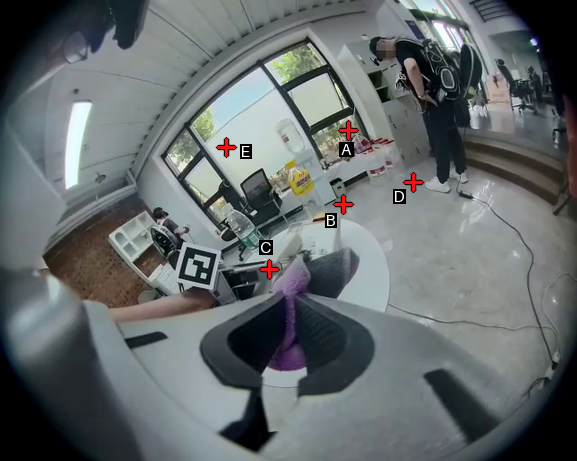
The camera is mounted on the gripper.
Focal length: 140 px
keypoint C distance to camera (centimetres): 25
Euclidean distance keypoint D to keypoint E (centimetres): 296
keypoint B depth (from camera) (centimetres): 178
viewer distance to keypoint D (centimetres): 126
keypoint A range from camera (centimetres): 197
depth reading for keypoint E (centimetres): 216
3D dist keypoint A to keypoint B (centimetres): 142
